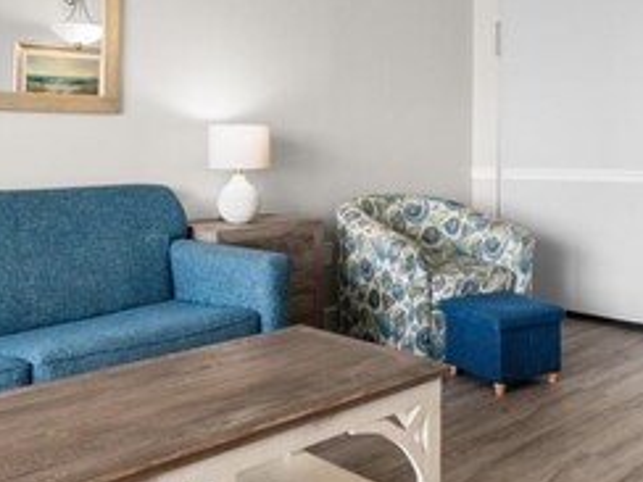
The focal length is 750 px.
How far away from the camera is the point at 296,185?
3.96 metres

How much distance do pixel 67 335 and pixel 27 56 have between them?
1.18m

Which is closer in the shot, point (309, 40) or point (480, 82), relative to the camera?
point (309, 40)

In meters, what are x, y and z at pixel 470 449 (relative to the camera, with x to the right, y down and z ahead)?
(0.51, 0.69, 2.68)

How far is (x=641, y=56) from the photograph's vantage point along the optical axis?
13.3 ft

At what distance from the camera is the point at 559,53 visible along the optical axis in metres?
4.40

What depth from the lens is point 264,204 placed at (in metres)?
3.83

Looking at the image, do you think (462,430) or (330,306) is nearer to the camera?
(462,430)

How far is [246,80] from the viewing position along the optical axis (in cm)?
366

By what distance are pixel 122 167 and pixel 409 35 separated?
81.4 inches

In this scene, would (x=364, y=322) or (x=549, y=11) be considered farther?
(x=549, y=11)

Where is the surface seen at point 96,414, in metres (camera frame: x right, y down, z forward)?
(-0.48, 0.36, 1.67)

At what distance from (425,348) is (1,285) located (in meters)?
1.78

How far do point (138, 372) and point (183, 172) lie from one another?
1670mm

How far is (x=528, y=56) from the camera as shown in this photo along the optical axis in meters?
4.56

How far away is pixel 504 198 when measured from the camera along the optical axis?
4.84m

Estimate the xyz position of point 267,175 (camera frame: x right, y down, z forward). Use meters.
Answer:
(-0.27, -0.36, 3.83)

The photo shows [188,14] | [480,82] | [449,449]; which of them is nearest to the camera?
[449,449]

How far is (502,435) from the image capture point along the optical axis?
110 inches

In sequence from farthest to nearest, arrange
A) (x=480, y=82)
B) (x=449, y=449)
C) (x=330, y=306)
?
(x=480, y=82)
(x=330, y=306)
(x=449, y=449)

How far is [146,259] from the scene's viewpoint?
3027mm

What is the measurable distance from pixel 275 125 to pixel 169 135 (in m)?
0.63

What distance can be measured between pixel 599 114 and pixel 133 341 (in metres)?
3.05
